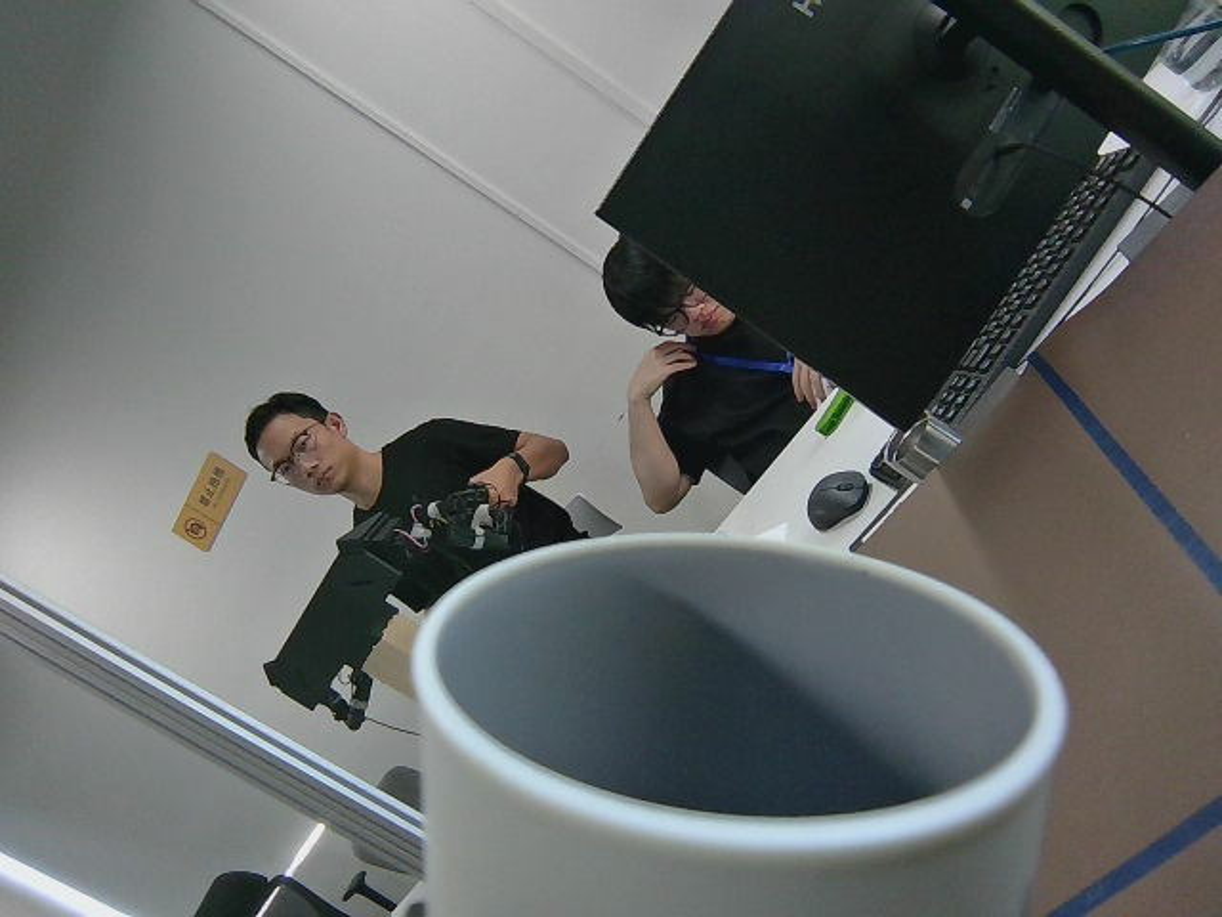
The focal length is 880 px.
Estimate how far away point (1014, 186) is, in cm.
71.9
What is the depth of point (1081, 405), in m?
0.594
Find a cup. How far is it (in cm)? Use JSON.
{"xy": [680, 725], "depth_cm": 15.3}
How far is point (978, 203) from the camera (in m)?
0.716
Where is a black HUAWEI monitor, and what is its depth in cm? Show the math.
Pixel: (812, 161)
Opposite edges: (694, 63), (1010, 279)
Size in the image = sqrt((1010 - 694)^2 + (279 - 63)^2) = 383 px
Actual size ≈ 31.1 cm
Depth = focal length * actual size / size in the image = 880 * 31.1 / 383 = 71.5 cm
